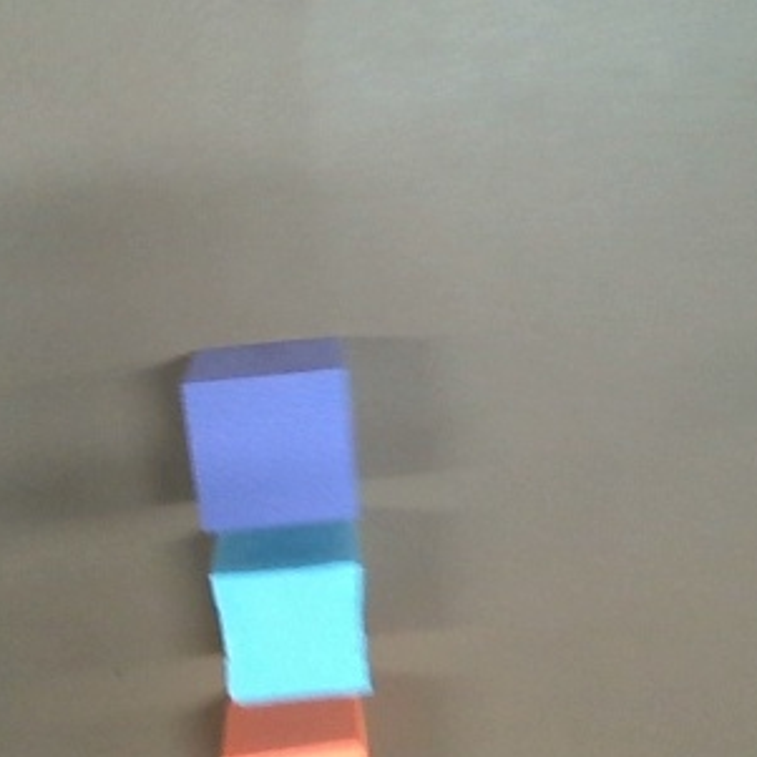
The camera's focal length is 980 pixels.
[INFO] the blue block seen at (270, 403) measured width (millimeters): 61
